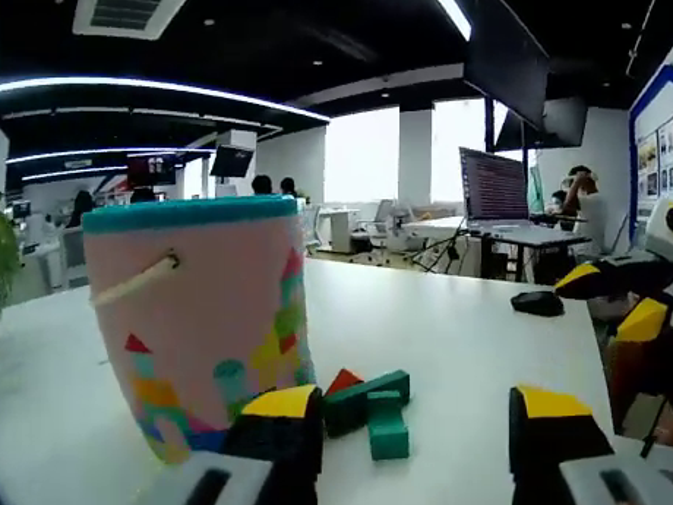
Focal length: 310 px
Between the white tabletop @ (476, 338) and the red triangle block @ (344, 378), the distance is 218 mm.
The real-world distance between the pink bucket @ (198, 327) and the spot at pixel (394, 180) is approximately 5203 mm.
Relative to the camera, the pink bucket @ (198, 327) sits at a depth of 162 mm.
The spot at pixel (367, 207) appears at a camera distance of 5421 mm.
